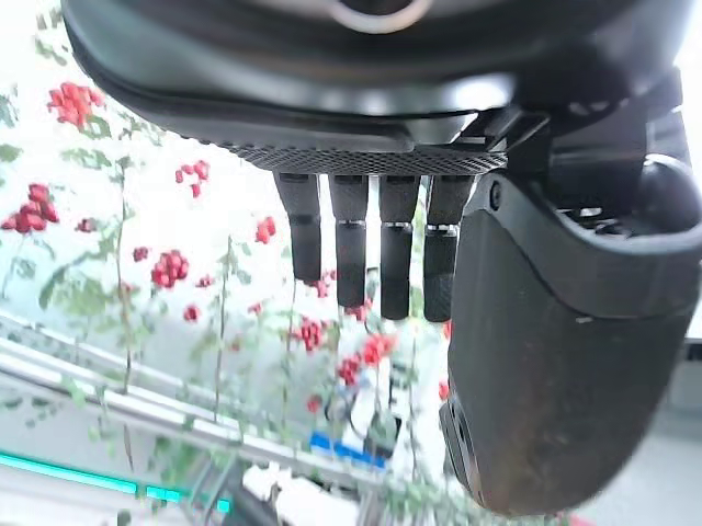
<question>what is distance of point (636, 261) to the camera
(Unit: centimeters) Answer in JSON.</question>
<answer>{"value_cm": 5.1}</answer>
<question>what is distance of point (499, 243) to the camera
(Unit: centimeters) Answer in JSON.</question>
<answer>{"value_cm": 6.9}</answer>
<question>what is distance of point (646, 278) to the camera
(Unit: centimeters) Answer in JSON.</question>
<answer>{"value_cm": 5.1}</answer>
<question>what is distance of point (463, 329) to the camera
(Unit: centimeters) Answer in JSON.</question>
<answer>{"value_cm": 8.7}</answer>
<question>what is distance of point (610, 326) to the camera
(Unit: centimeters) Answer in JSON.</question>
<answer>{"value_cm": 5.6}</answer>
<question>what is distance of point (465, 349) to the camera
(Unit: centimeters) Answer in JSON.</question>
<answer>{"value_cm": 8.8}</answer>
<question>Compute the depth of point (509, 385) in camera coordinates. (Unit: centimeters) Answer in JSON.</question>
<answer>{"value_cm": 7.1}</answer>
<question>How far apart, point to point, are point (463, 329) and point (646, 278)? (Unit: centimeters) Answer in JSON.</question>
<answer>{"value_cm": 4.2}</answer>
